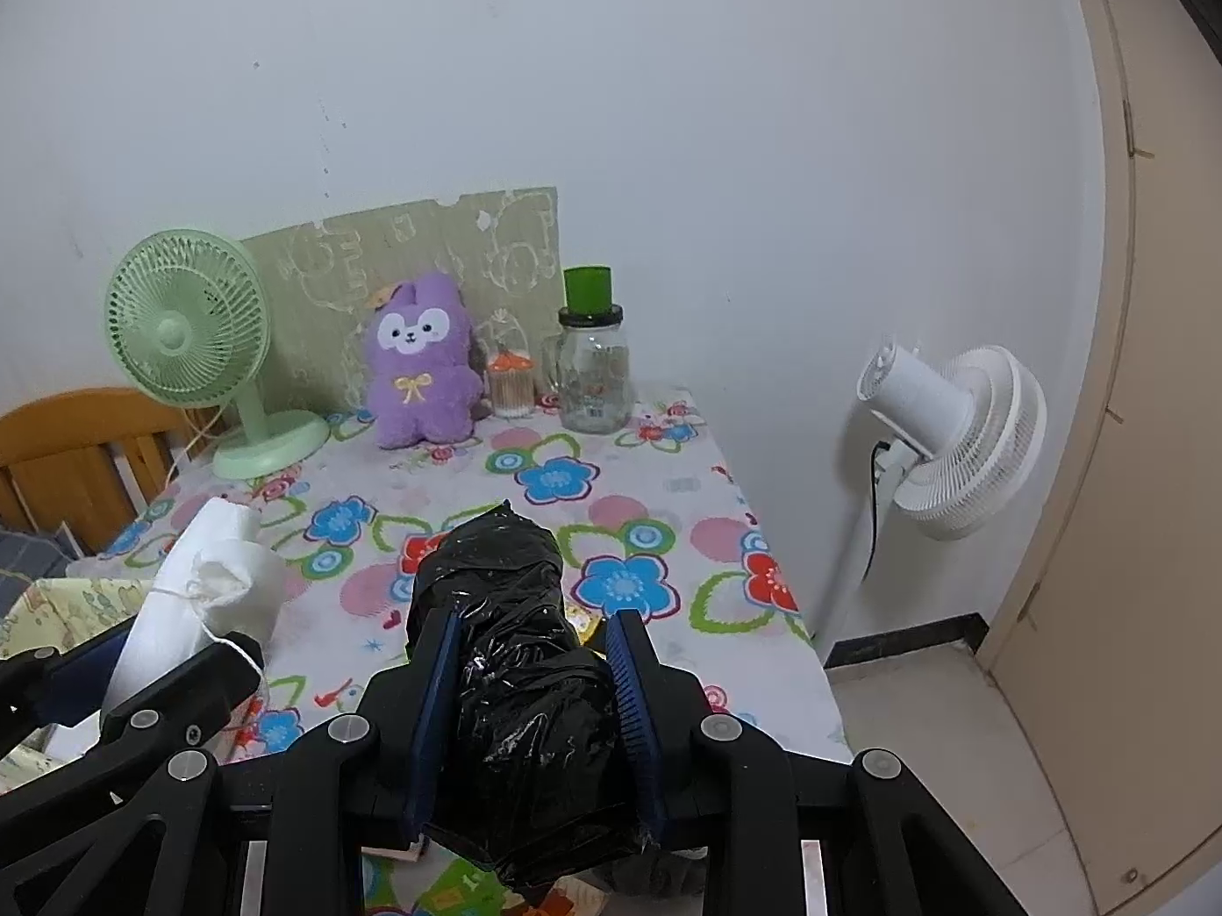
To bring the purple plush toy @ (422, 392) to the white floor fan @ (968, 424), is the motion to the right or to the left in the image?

Right.

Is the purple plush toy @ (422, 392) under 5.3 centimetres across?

No.

